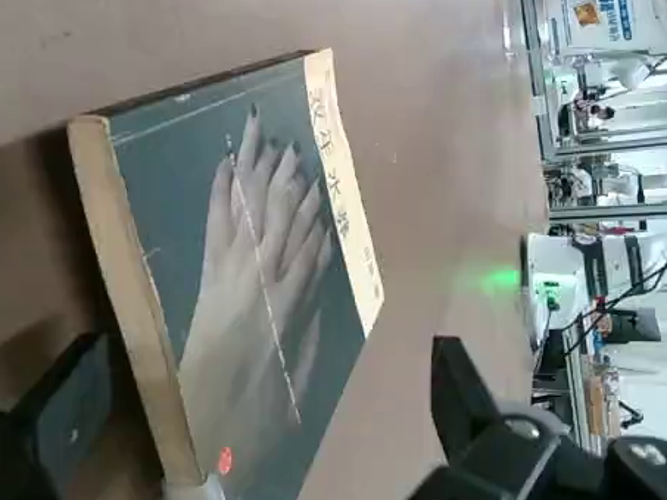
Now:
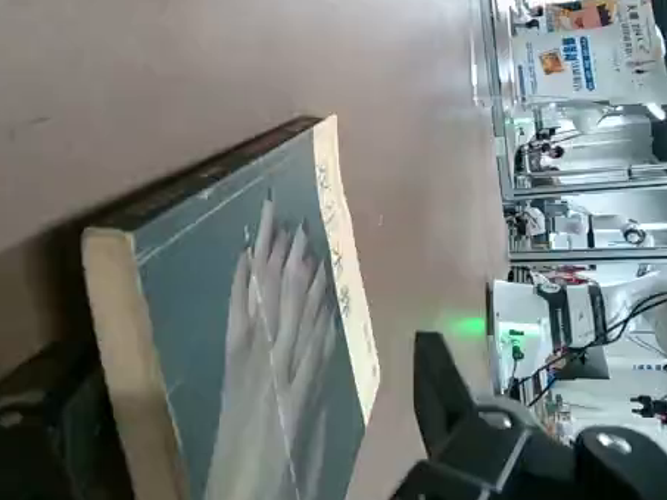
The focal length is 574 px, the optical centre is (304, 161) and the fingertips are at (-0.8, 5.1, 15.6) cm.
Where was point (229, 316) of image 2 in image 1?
[210, 210]
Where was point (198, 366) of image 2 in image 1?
[176, 242]
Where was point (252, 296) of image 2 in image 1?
[235, 196]
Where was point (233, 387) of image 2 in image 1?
[214, 270]
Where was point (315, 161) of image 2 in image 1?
[307, 88]
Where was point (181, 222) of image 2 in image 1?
[158, 118]
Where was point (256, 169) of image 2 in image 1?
[239, 85]
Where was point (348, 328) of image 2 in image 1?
[346, 247]
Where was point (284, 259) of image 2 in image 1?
[272, 172]
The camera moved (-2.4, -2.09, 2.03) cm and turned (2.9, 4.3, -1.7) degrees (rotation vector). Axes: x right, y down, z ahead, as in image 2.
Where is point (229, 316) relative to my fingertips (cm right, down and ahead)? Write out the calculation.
In image 1: (210, 210)
Lens distortion: small
With the camera's turn undone = (210, 210) rotated by (-2.9, -4.3, 1.7) degrees = (163, 237)
Shift in y = 237 - 316 = -79 px
Pixels from centre = 237 - 161 = 76 px
Depth = (focal length × move down - pixels from centre × move ahead) / shift = (574 × (-2.09) - 76 × 2.03) / (-79) = (-1199.66 - 154.28) / (-79) = -1353.94 / (-79) = 17.1 cm
Right of the camera = (x - centre x) × depth / focal length = (229 - 304) × 17.1 / 574 = -2.2 cm
Down from the camera = (y - centre y) × depth / focal length = (316 - 161) × 17.1 / 574 = 4.6 cm
Offset = (right, down, depth) - fingertips = (-2.2, 4.6, 17.1) - (-0.8, 5.1, 15.6) = (-1.4, -0.5, 1.5) cm
Between the fingers? no
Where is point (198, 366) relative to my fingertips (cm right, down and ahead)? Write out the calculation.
In image 1: (176, 242)
Lens distortion: small
With the camera's turn undone = (176, 242) rotated by (-2.9, -4.3, 1.7) degrees = (126, 269)
Shift in y = 269 - 366 = -97 px
Pixels from centre = 269 - 161 = 108 px
Depth = (focal length × move down - pixels from centre × move ahead) / shift = (574 × (-2.09) - 108 × 2.03) / (-97) = (-1199.66 - 219.24) / (-97) = -1418.9 / (-97) = 14.6 cm
Right of the camera = (x - centre x) × depth / focal length = (198 - 304) × 14.6 / 574 = -2.7 cm
Down from the camera = (y - centre y) × depth / focal length = (366 - 161) × 14.6 / 574 = 5.2 cm
Offset = (right, down, depth) - fingertips = (-2.7, 5.2, 14.6) - (-0.8, 5.1, 15.6) = (-1.9, 0.1, -1.0) cm
Between the fingers? yes
